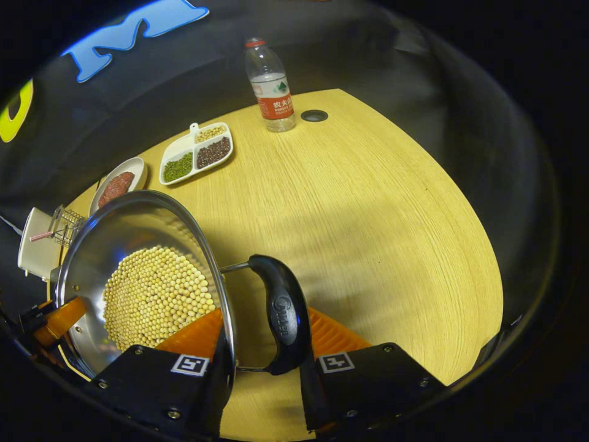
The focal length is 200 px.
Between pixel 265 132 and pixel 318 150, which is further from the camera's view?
pixel 265 132

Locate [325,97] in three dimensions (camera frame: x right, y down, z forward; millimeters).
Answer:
(93, -345, 394)

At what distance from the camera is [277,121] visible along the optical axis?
30.8 cm

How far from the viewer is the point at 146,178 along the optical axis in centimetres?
33.8

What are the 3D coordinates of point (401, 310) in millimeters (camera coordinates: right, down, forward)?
(116, 101, 162)

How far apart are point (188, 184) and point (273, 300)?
29.0 centimetres

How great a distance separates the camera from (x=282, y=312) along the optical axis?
96mm

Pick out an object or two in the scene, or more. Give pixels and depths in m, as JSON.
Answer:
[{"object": "pot", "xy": [135, 270], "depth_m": 0.170}, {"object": "bottle", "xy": [270, 86], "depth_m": 0.238}]

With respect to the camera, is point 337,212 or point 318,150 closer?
point 337,212

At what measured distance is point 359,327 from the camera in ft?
0.53

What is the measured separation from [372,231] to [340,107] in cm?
32.6

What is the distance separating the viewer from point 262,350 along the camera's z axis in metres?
0.16

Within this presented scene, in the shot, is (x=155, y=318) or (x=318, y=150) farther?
(x=318, y=150)

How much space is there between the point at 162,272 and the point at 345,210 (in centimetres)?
22.6

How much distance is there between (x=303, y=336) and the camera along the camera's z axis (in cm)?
8.9

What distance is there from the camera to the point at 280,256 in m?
0.21

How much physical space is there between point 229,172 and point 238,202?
74mm

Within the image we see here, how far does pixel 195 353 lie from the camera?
6.5 centimetres
